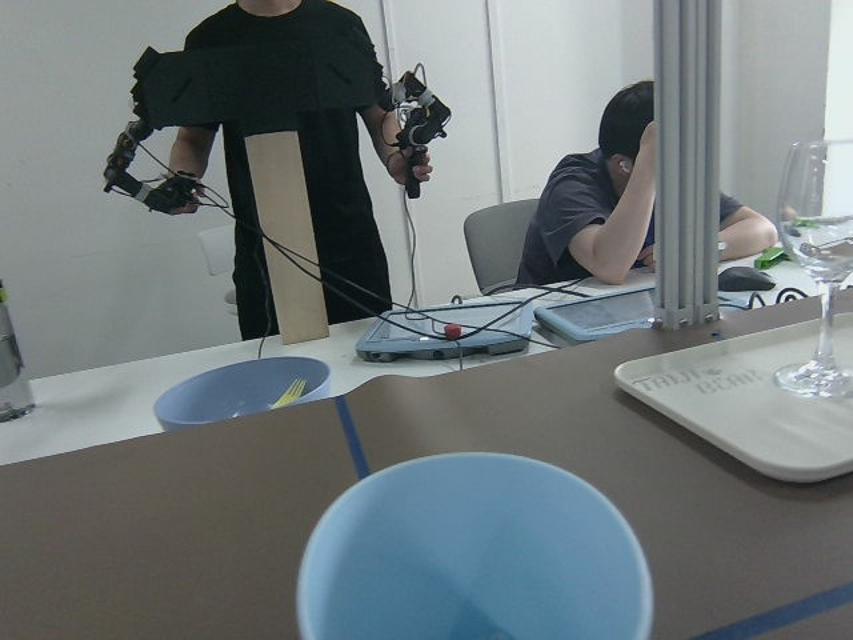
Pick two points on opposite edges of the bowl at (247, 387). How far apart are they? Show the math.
Physical size ≈ 19.7 cm
Edge pixels: (155, 406), (330, 371)
Size in pixels = √((330 - 155)² + (406 - 371)²) = 178 px
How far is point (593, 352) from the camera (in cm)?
66.1
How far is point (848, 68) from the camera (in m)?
2.17
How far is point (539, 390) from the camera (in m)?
0.58
